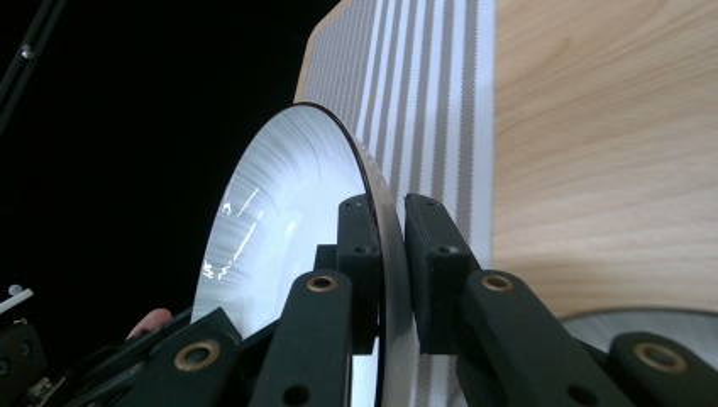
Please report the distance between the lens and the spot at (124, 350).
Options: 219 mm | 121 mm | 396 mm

219 mm

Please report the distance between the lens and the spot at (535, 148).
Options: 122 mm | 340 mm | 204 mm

204 mm

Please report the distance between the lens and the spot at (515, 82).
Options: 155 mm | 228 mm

228 mm

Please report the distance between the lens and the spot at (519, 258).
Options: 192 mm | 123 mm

192 mm

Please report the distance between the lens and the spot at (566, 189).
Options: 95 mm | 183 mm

183 mm

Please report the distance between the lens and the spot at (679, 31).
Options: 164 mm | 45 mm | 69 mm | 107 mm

164 mm

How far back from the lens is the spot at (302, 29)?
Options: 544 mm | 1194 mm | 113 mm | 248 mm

1194 mm

